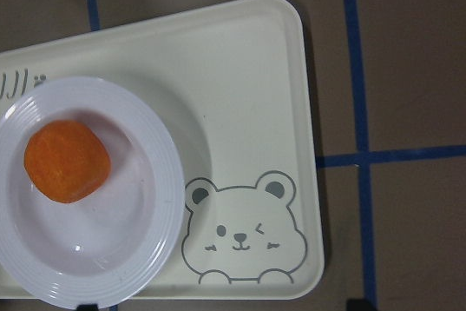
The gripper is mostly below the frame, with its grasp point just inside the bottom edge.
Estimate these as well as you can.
TCP move to the orange (L/R, U/D, F/B) ... 11.9 centimeters left, 3.6 centimeters up, 19.8 centimeters forward
Euclidean distance to the white round plate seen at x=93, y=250 from fingertips ... 27.7 centimeters
